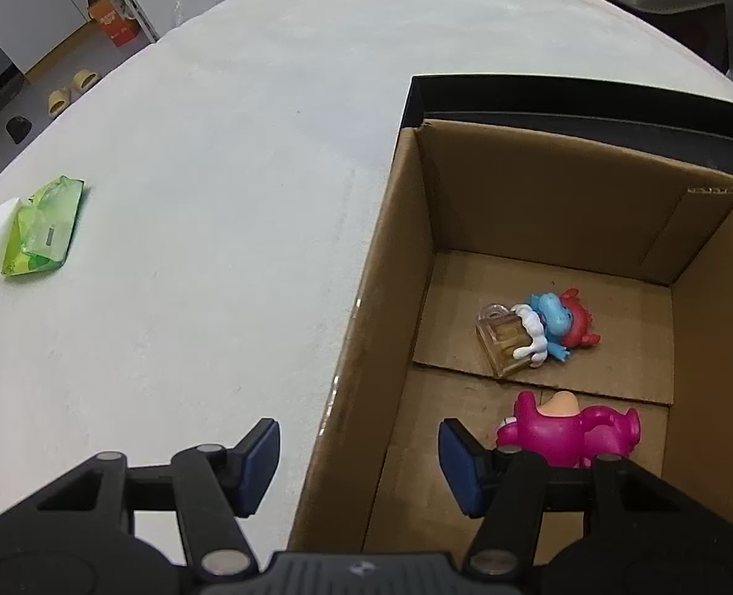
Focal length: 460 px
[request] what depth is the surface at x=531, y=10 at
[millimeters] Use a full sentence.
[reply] From the viewpoint of this photo, the surface at x=531, y=10 is 343mm away.
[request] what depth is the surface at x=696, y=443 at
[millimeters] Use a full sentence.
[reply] From the viewpoint of this photo, the surface at x=696, y=443 is 144mm away.
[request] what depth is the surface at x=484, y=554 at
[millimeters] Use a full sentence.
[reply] From the viewpoint of this photo, the surface at x=484, y=554 is 60mm away.
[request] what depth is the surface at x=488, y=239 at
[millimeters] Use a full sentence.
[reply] From the viewpoint of this photo, the surface at x=488, y=239 is 223mm away.
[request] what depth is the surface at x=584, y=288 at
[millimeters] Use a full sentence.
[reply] From the viewpoint of this photo, the surface at x=584, y=288 is 217mm away.
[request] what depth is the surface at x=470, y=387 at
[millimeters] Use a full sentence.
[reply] From the viewpoint of this photo, the surface at x=470, y=387 is 213mm away.
